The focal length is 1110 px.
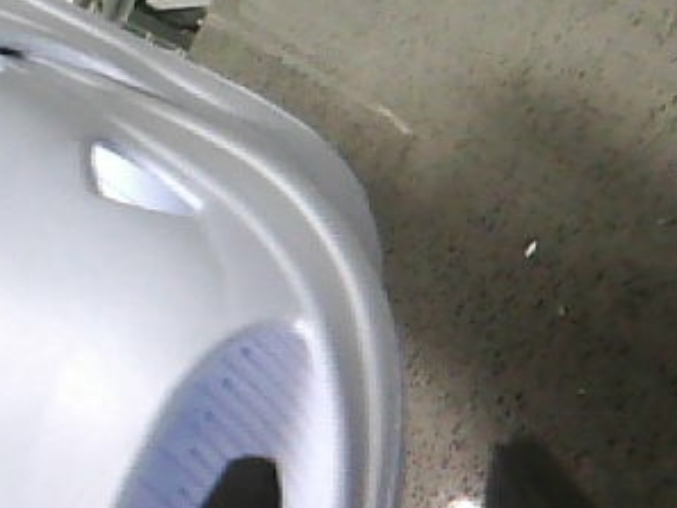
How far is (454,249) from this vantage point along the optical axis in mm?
425

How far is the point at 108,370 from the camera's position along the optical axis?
20.4 cm

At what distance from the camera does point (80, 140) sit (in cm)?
22.9

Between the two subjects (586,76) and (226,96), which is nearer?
(226,96)

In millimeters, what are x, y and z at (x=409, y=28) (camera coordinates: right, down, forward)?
(35, -111, 545)

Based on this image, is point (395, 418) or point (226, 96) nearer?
point (395, 418)

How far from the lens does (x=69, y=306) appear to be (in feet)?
0.696

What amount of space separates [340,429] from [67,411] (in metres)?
0.052

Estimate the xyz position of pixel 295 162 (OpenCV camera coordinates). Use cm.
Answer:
(-0.9, -1.8, 22.2)

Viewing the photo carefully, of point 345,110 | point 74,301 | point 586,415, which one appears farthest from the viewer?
point 345,110

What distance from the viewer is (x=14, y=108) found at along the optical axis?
0.238 m

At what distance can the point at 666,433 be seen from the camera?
29.6 centimetres

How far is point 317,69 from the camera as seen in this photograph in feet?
2.054

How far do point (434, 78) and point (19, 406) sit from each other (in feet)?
1.053

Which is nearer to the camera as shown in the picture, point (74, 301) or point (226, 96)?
point (74, 301)

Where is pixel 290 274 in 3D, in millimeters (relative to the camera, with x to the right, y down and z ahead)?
(-9, 4, 201)

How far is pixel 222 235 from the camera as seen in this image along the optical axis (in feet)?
0.685

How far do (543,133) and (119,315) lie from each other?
23.7cm

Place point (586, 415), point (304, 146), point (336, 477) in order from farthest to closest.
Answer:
point (586, 415) > point (304, 146) > point (336, 477)

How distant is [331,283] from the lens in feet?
0.663

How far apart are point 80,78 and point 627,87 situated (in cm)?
20.1
